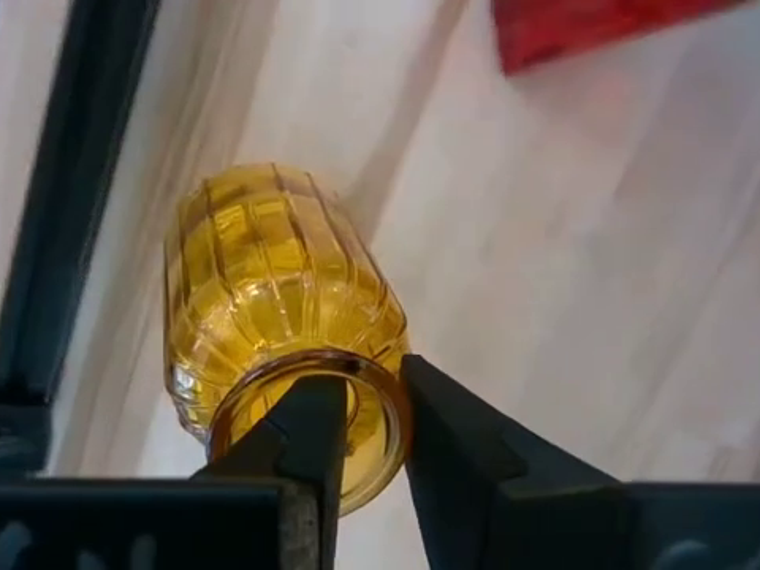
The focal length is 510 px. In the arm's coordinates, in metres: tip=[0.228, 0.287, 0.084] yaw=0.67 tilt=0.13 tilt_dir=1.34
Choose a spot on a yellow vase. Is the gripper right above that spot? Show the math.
Yellow vase: at (273, 323)
Spot straight below the gripper: (378, 379)
Error right in the picture ≈ -0.022 m
Error up in the picture ≈ 0.016 m
Picture right, in the arm's axes = (cos(yaw), sin(yaw)) = (cos(0.67), sin(0.67)) = (0.784, 0.621)
Picture up, in the arm's axes = (-sin(yaw), cos(yaw)) = (-0.621, 0.784)
Move = error right × picture right + error up × picture up = -0.022 × (0.784, 0.621) + 0.016 × (-0.621, 0.784) = (-0.027, -0.001) m
Target = tip + move = (0.228, 0.287) + (-0.027, -0.001) = (0.201, 0.286) m
Length of the move = √((-0.027)² + (-0.001)²) = 0.027 m
Lined up (within 0.02 m)? 0.027 ≥ 0.02, so no
